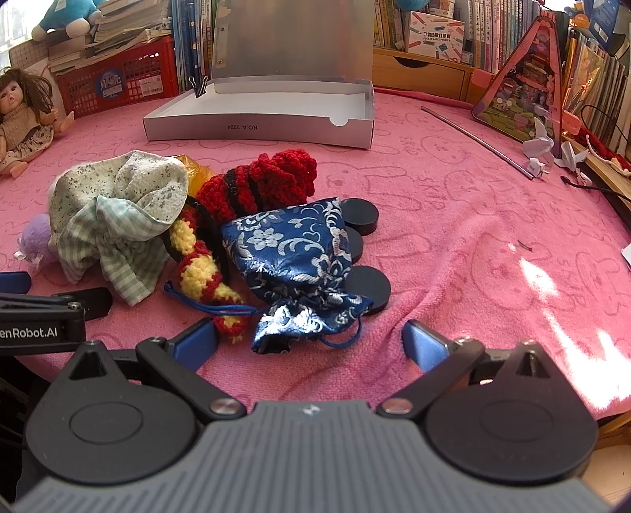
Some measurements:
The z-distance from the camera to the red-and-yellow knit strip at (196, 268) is 0.156 m.
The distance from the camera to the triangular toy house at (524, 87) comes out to 0.344 m.
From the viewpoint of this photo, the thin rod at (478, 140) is 0.360 m away.
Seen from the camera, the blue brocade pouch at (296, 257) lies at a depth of 0.149 m.
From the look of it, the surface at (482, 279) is 0.182 m from the camera.
